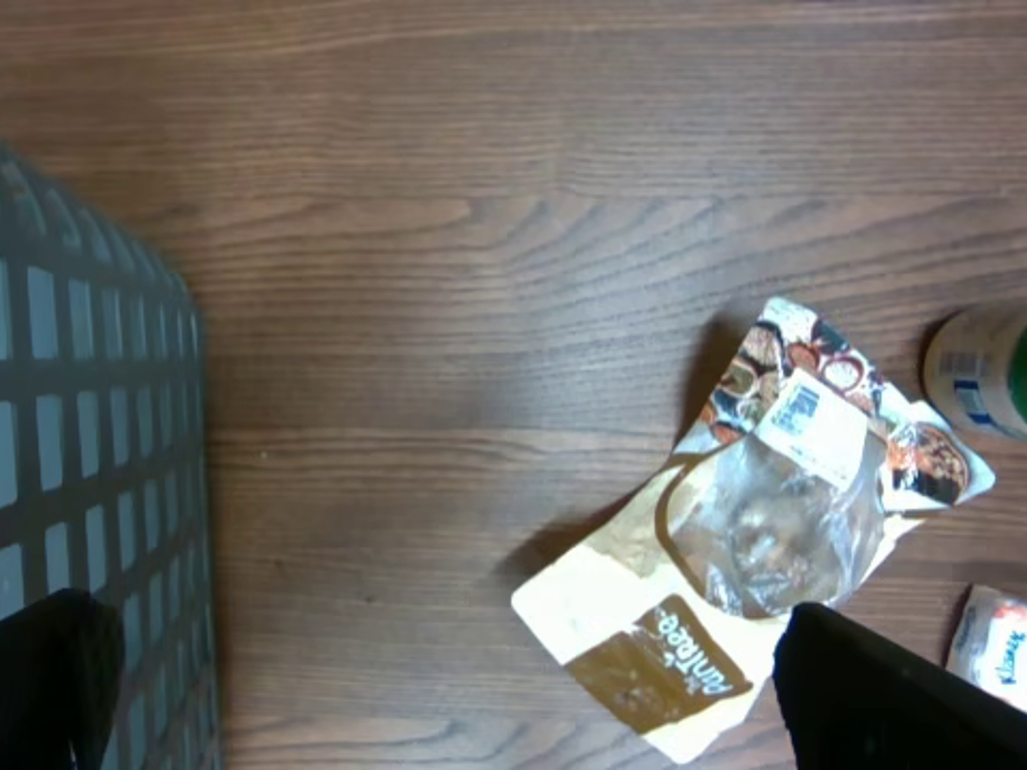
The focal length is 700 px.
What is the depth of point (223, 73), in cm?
37.3
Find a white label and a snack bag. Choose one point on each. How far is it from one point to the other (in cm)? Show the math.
White label: pixel (811, 426), depth ≈ 32.0 cm
Snack bag: pixel (811, 469), depth ≈ 32.4 cm
Gap across the image ≈ 2.0 cm
Depth gap = 32.4 - 32.0 = 0.4 cm
Straight-line distance = √(gap across the image² + depth gap²) = √(2.0² + 0.4²) = 2.0 cm
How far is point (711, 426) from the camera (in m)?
0.344
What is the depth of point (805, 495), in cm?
32.8
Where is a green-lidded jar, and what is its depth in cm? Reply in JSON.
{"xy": [1025, 356], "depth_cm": 29.2}
